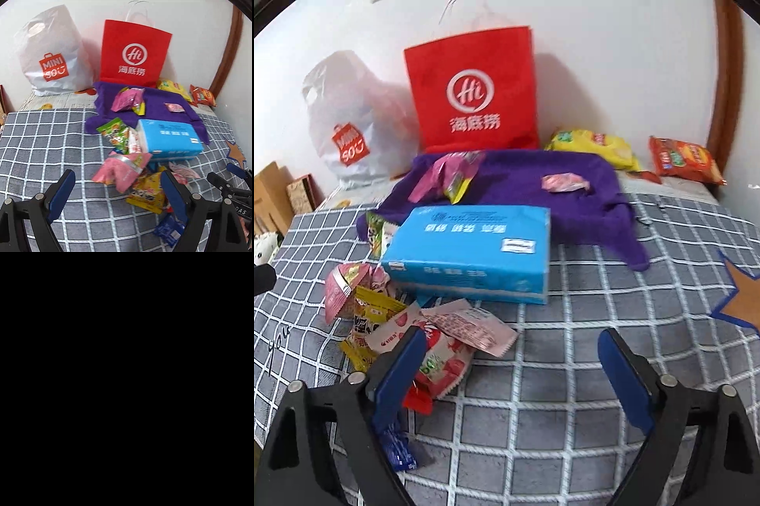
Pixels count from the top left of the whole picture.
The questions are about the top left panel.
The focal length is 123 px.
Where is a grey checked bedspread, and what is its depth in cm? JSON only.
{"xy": [40, 143], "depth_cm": 25.2}
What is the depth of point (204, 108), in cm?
51.3
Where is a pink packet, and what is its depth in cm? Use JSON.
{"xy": [120, 171], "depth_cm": 18.9}
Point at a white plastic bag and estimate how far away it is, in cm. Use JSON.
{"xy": [50, 55], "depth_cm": 26.6}
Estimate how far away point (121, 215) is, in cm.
18.3
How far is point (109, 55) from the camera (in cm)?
34.6
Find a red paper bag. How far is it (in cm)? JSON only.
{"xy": [134, 53], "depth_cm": 34.4}
